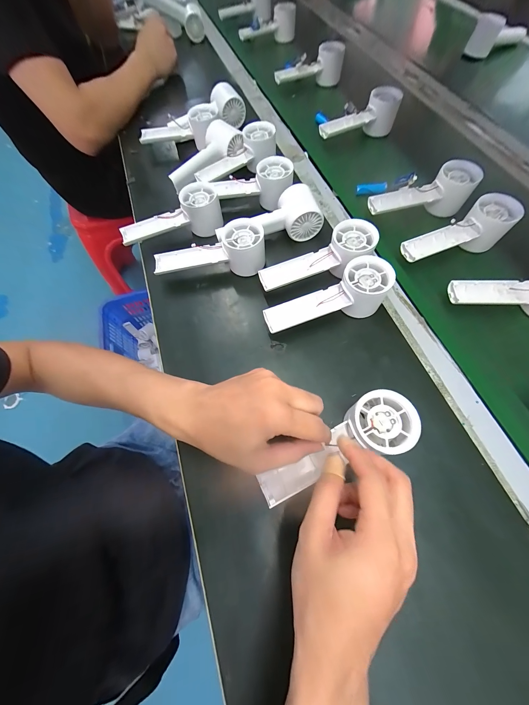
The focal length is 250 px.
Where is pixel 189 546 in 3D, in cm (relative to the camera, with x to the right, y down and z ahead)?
(-10.9, 28.1, 36.7)

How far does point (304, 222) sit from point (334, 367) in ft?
0.705

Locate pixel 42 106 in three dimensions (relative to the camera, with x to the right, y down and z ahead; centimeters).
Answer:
(-41.8, -46.4, 47.7)

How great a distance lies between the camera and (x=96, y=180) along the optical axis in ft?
2.020

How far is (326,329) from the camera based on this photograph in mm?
336

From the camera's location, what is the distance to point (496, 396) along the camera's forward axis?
0.314 m

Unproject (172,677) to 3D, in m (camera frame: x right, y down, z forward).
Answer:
(-0.295, 1.047, 0.814)

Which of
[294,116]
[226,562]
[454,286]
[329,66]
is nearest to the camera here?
[226,562]

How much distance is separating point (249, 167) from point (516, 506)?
59.1 centimetres

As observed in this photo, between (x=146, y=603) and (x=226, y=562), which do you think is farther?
(x=146, y=603)

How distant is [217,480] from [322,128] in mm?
615

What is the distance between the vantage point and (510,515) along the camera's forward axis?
0.800ft

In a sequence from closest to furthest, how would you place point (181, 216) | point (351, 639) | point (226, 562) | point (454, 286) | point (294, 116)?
point (351, 639) → point (226, 562) → point (454, 286) → point (181, 216) → point (294, 116)

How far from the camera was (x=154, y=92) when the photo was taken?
0.581 metres

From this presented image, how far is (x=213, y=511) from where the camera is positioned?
26.2cm

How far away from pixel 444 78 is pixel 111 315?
5.568ft

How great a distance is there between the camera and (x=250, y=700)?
205 mm

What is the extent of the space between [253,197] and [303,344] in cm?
27.4

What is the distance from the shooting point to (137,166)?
542mm

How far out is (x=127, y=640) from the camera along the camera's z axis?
0.294 m

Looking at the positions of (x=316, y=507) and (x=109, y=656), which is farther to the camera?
(x=109, y=656)

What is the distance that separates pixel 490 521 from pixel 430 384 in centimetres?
13.9

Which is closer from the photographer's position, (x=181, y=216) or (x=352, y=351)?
(x=352, y=351)
